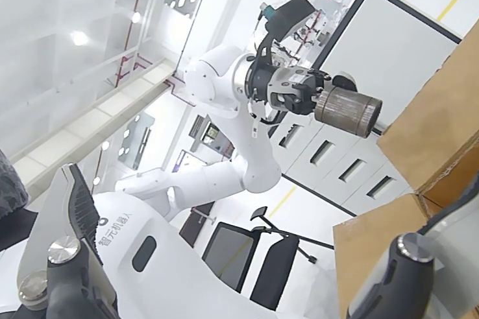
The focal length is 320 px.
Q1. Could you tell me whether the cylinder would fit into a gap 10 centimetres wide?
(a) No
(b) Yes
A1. b

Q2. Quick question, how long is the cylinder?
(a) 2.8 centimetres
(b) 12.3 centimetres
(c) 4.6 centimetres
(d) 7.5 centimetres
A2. d

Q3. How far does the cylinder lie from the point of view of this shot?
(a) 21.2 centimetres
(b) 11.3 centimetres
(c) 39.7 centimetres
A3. c

